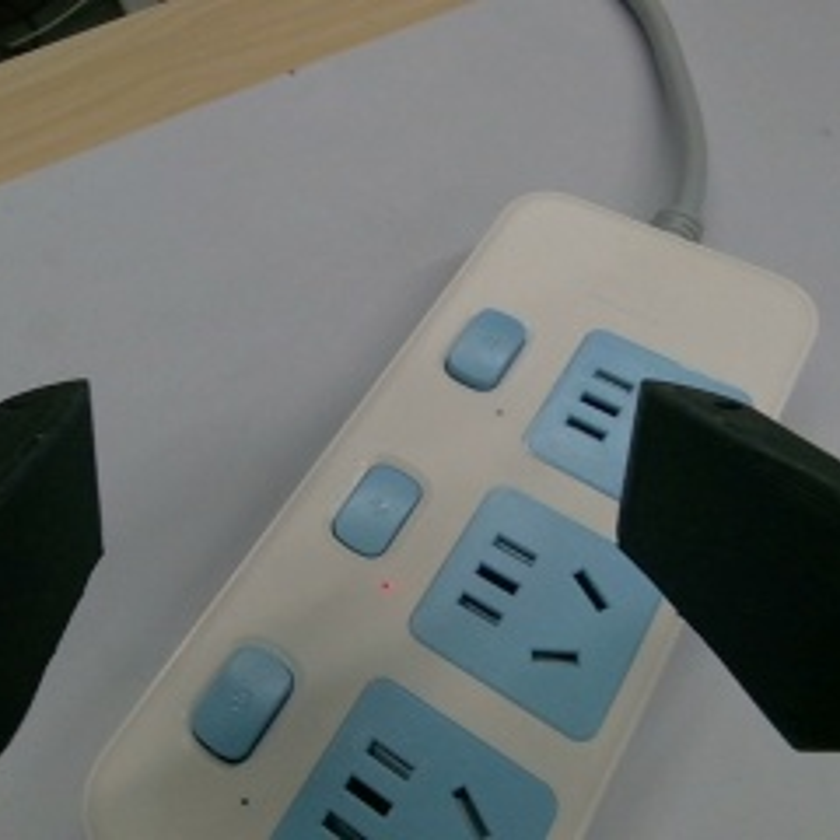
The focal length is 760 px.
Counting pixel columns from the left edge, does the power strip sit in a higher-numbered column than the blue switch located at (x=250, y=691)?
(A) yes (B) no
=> A
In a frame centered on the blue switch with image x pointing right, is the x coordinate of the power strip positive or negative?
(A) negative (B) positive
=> B
